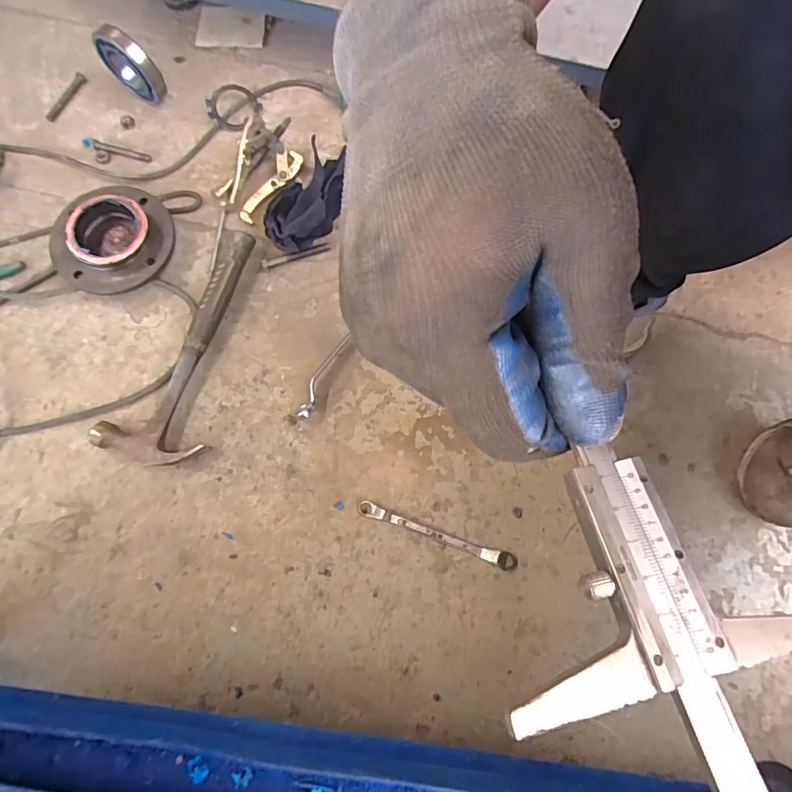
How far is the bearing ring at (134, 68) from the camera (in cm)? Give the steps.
Opposite edges: (96, 29), (163, 100)
Actual size across the view ≈ 13.8 cm
Apparent size = √((163 - 96)² + (100 - 29)²) = 98 px
Focal length ≈ 460 px
Distance = focal length · actual size / apparent size = 460 · 13.8 / 98 = 64.8 cm
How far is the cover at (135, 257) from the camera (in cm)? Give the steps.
Opposite edges: (49, 240), (175, 240)
Actual size across the view ≈ 16.8 cm
Apparent size = 175 - 49 = 126 px
Distance = focal length · actual size / apparent size = 460 · 16.8 / 126 = 61.3 cm
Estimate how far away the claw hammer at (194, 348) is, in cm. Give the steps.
Opposite edges: (250, 234), (105, 448)
Actual size across the view ≈ 33.6 cm
Apparent size = √((250 - 105)² + (448 - 234)²) = 258 px
Distance = focal length · actual size / apparent size = 460 · 33.6 / 258 = 59.9 cm
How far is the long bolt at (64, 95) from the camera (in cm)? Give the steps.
Opposite edges: (83, 74), (49, 121)
Actual size across the view ≈ 8.8 cm
Apparent size = √((83 - 49)² + (121 - 74)²) = 58 px
Distance = focal length · actual size / apparent size = 460 · 8.8 / 58 = 69.8 cm
